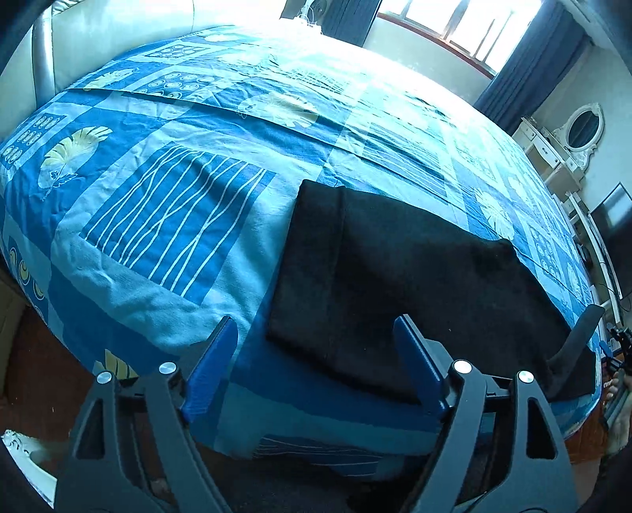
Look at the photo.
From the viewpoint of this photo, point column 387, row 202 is 22 centimetres away.
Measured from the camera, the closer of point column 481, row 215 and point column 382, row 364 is point column 382, row 364.
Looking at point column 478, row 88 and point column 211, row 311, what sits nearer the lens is point column 211, row 311.
